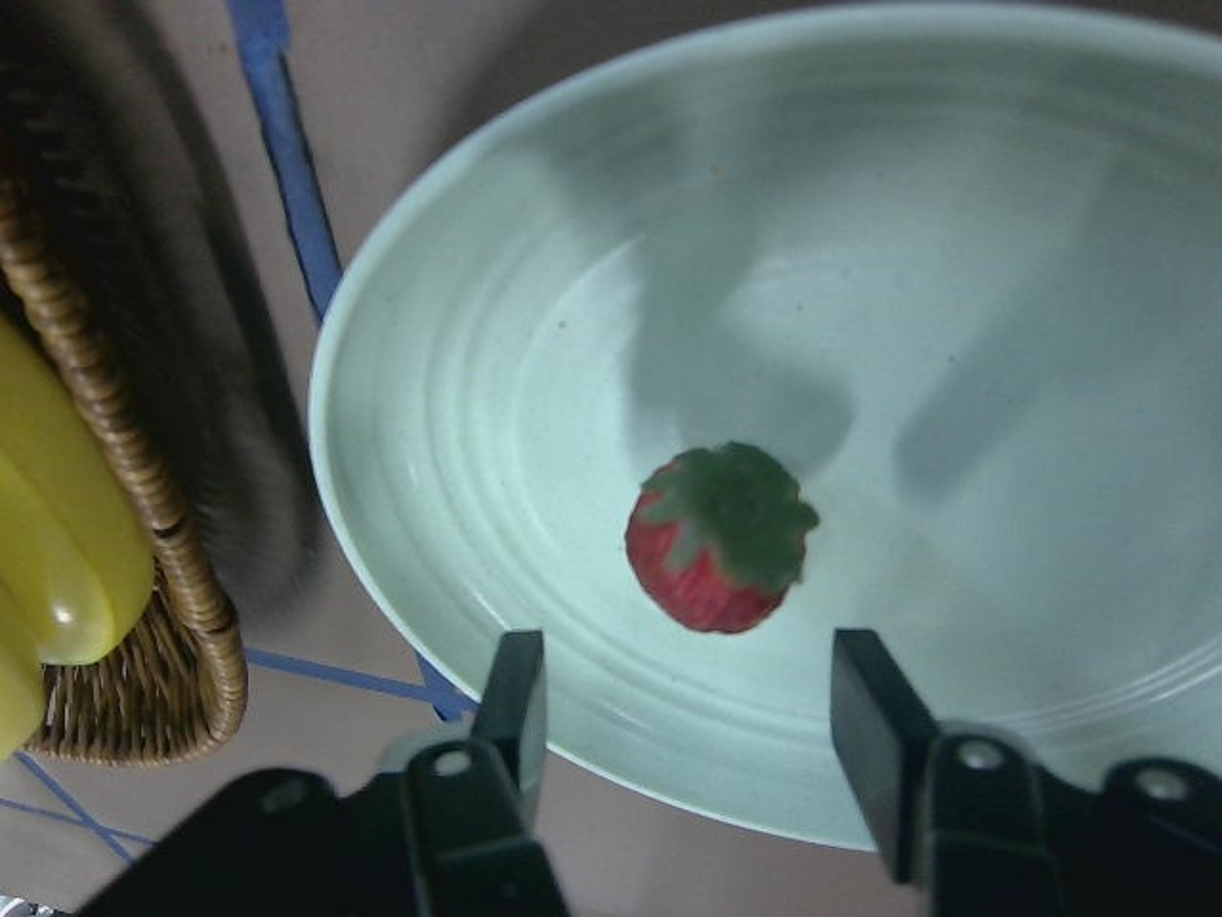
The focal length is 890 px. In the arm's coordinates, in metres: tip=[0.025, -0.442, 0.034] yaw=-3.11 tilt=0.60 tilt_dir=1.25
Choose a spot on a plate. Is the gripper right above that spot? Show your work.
Plate: pixel (892, 247)
Spot straight below the gripper: (699, 633)
Error right in the picture ≈ 0.021 m
Error up in the picture ≈ 0.072 m
Picture right, in the arm's axes = (cos(yaw), sin(yaw)) = (cos(-3.11), sin(-3.11)) = (-1.000, -0.032)
Picture up, in the arm's axes = (-sin(yaw), cos(yaw)) = (0.032, -1.000)
Move = error right · picture right + error up · picture up = 0.021 · (-1.000, -0.032) + 0.072 · (0.032, -1.000) = (-0.019, -0.073) m
Goal = tip + move = (0.025, -0.442) + (-0.019, -0.073) = (0.006, -0.515) m
Distance to move = √((-0.019)² + (-0.073)²) = 0.075 m
Lined up (within 0.02 m)? 0.075 ≥ 0.02, so no
